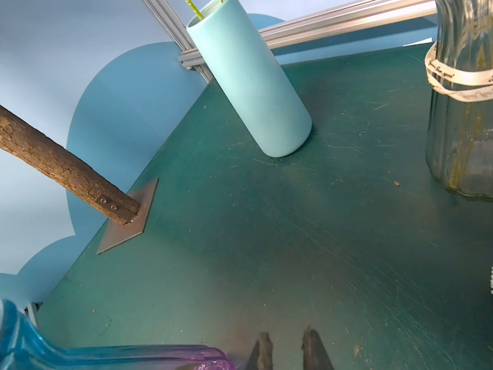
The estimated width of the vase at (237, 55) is 8 centimeters.
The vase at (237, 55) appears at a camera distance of 34 centimeters.
